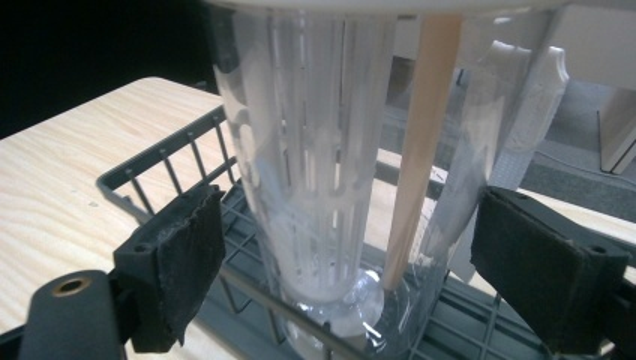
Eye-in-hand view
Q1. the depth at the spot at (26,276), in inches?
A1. Approximately 9.2 in.

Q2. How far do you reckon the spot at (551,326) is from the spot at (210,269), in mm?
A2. Approximately 81 mm.

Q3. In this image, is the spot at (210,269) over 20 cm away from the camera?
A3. No.

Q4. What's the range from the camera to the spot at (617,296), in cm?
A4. Approximately 6.4 cm.

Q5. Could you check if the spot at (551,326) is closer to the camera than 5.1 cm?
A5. No.

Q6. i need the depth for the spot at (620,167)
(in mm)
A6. Approximately 1257 mm.

